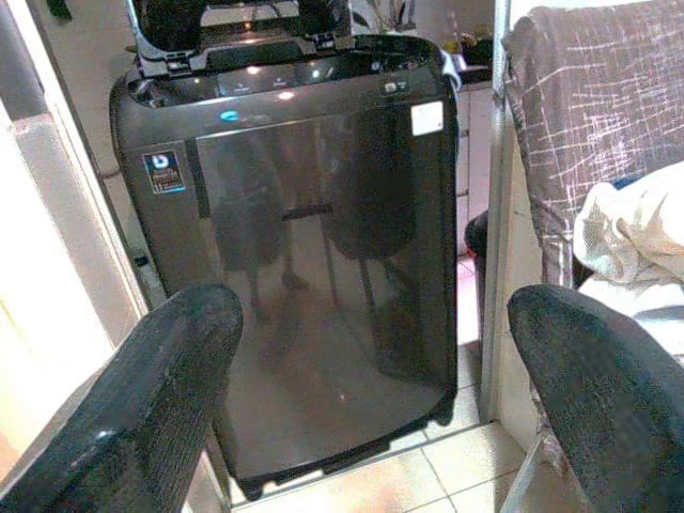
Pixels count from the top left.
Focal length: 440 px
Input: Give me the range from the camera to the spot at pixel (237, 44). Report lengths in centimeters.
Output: Approx. 93.6 centimeters.
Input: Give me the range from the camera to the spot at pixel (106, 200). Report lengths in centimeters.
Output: Approx. 62.0 centimeters.
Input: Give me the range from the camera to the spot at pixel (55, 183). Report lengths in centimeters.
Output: Approx. 51.0 centimeters.
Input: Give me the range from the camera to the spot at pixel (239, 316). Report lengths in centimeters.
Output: Approx. 10.3 centimeters.
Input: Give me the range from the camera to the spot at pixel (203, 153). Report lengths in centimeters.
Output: Approx. 63.7 centimeters.
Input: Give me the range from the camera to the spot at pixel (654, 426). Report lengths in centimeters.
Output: Approx. 6.0 centimeters.
